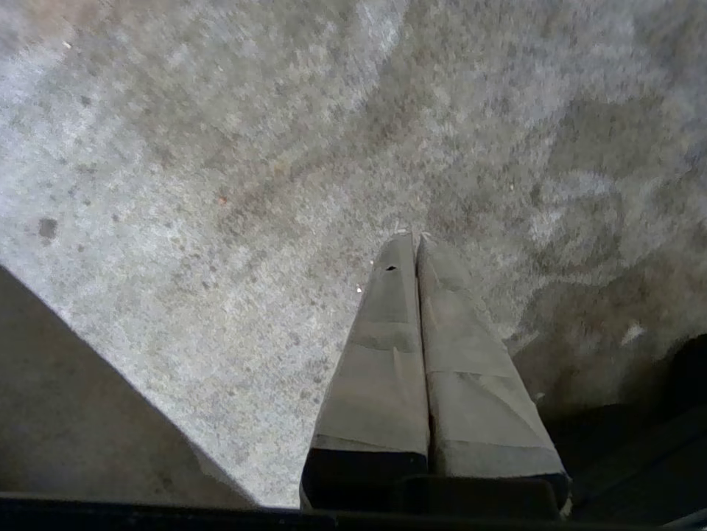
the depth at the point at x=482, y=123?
17.0 inches
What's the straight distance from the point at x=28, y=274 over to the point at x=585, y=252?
22.6 inches
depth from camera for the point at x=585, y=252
17.9 inches
